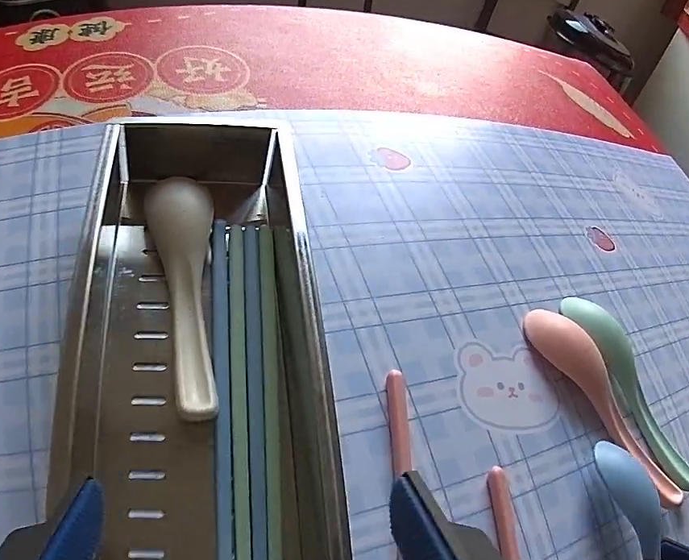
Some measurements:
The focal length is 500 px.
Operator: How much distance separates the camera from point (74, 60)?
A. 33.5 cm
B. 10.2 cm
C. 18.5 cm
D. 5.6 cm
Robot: A
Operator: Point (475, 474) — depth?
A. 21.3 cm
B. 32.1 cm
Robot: A
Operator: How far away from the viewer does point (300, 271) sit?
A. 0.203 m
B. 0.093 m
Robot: A
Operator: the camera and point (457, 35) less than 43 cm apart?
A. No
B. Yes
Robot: A
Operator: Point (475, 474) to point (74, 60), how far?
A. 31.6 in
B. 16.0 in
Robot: B
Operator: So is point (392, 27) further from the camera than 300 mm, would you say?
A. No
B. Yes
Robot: B
